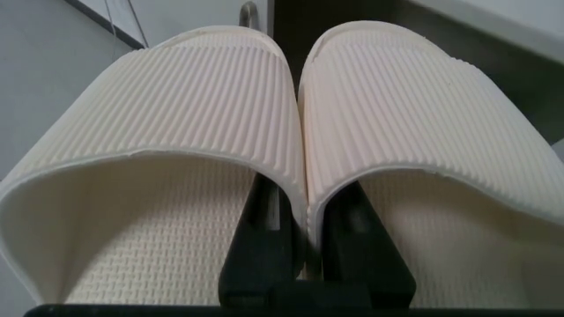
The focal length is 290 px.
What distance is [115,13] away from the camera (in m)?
1.06
